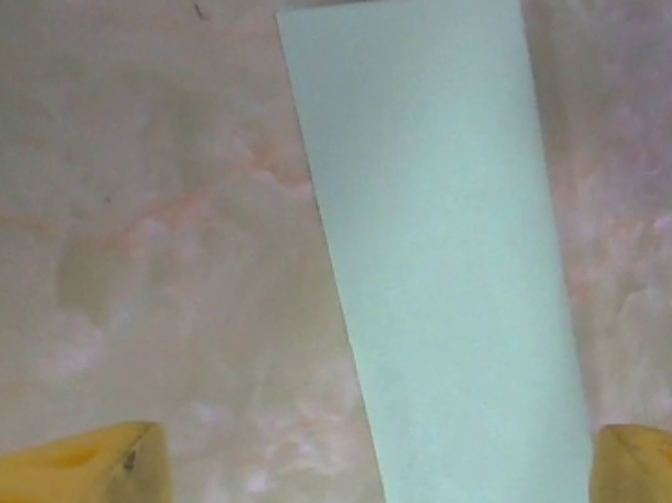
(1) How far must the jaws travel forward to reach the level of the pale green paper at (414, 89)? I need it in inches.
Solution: 5.9 inches
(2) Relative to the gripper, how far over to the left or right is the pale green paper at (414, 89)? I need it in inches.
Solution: Right by 0.4 inches
